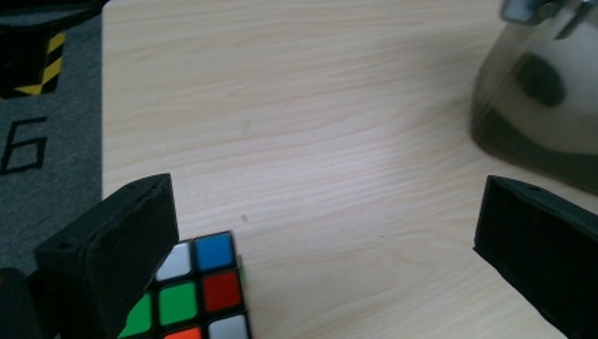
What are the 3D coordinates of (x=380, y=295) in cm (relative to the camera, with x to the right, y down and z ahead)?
(5.1, 8.0, 19.4)

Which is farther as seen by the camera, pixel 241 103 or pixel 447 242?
pixel 241 103

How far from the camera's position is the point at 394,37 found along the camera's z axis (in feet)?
1.11

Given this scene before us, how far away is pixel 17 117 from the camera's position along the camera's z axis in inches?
39.29

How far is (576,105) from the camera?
19.8cm

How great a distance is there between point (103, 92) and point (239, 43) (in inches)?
5.31

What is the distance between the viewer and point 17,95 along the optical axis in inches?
41.15

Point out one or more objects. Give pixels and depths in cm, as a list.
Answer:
- cube (193, 293): 13.4 cm

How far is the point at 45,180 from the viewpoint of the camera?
0.89 meters

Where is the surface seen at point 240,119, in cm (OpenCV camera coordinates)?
(-5.0, -4.3, 26.0)

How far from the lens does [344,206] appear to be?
0.737 feet

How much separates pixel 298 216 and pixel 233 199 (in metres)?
0.05

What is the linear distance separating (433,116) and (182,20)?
0.907 ft

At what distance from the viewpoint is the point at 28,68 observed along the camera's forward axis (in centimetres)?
111.5

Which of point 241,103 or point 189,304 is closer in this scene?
point 189,304

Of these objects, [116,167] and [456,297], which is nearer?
[456,297]

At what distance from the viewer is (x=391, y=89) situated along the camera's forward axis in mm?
294

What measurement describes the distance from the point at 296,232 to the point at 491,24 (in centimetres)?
35.9
